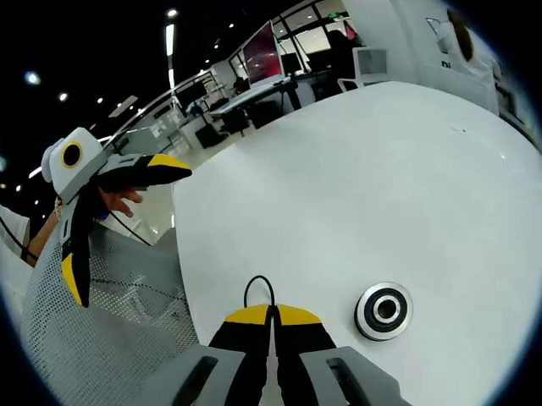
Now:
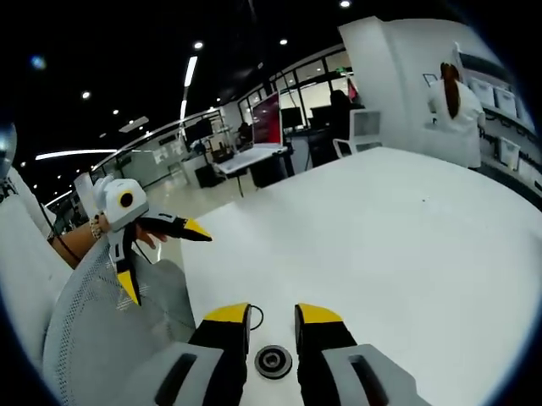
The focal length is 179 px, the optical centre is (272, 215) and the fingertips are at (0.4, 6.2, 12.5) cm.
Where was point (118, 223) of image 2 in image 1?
[68, 191]
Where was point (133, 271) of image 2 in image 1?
[83, 253]
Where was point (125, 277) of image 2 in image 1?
[68, 263]
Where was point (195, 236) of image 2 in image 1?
[167, 174]
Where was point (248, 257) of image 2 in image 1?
[256, 203]
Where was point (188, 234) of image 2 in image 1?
[158, 175]
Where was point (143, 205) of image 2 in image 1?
[97, 158]
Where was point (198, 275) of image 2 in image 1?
[193, 236]
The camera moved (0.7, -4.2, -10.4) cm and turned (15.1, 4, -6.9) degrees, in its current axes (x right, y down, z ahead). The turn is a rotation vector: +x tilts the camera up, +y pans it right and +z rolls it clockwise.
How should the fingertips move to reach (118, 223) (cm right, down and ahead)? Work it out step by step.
Same point in image 1: (68, 191)
Lens distortion: too large to triangulate
Depth ≈ 19.3 cm
Right of the camera ≈ -22.8 cm
Down from the camera ≈ 1.2 cm
Offset = (right, down, depth) - fingertips = (-22.8, 1.2, 19.3) - (0.4, 6.2, 12.5) = (-23.2, -5.0, 6.8) cm
Between the fingers? no
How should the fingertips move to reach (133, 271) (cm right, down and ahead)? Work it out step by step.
Same point in image 1: (83, 253)
Lens distortion: too large to triangulate
Depth ≈ 17.4 cm
Right of the camera ≈ -18.3 cm
Down from the camera ≈ 7.4 cm
Offset = (right, down, depth) - fingertips = (-18.3, 7.4, 17.4) - (0.4, 6.2, 12.5) = (-18.7, 1.2, 4.9) cm
Between the fingers? no
